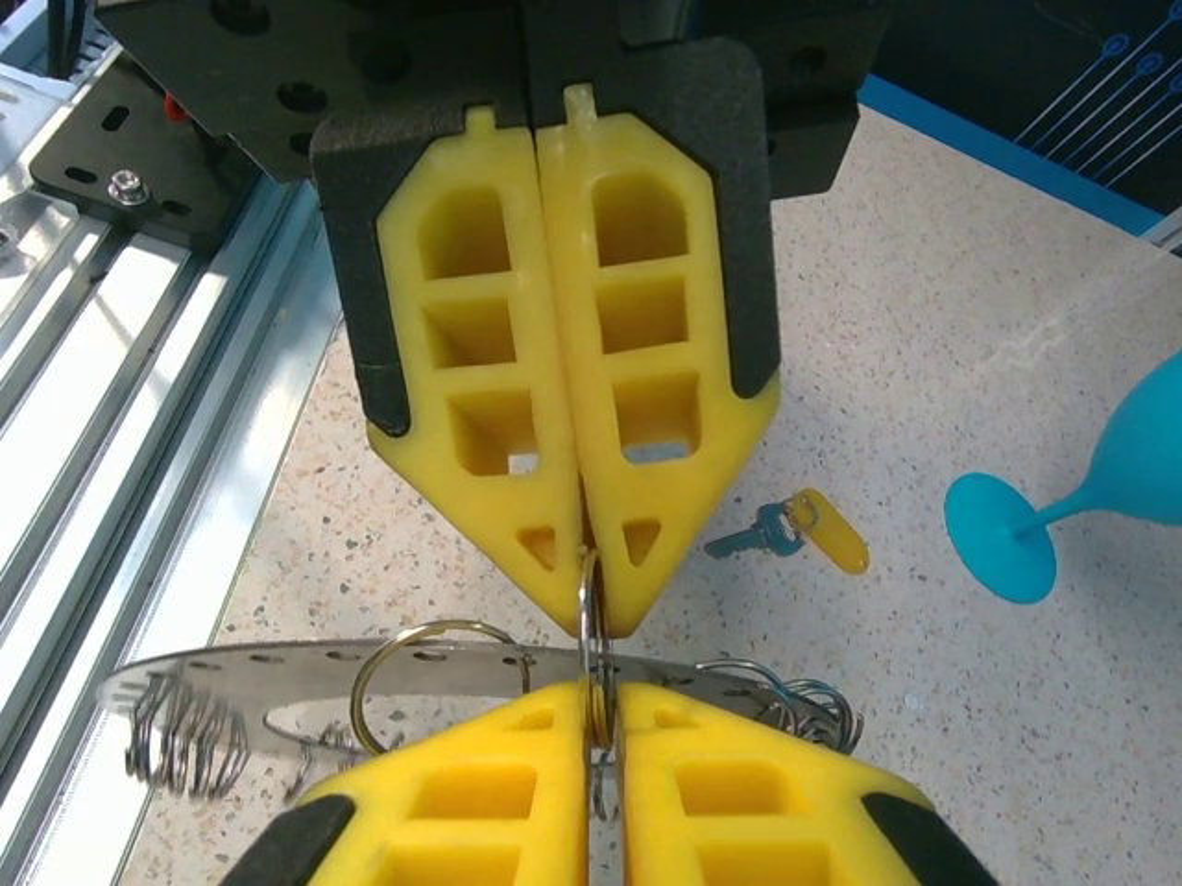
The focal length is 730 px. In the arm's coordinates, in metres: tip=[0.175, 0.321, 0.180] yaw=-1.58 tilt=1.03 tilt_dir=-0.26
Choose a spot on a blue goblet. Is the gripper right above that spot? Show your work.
Blue goblet: pixel (1127, 453)
Spot straight below the gripper: (400, 805)
Offset right in the picture ≈ 0.272 m
Offset up in the picture ≈ 0.134 m
Picture right, in the arm's axes = (cos(yaw), sin(yaw)) = (cos(-1.58), sin(-1.58)) = (-0.009, -1.000)
Picture up, in the arm's axes = (-sin(yaw), cos(yaw)) = (1.000, -0.009)
Move = offset right · picture right + offset up · picture up = 0.272 · (-0.009, -1.000) + 0.134 · (1.000, -0.009) = (0.132, -0.273) m
New position = tip + move = (0.175, 0.321) + (0.132, -0.273) = (0.307, 0.048) m
Distance to move = √(0.132² + (-0.273)²) = 0.303 m
Lined up (within 0.02 m)? 0.303 ≥ 0.02, so no
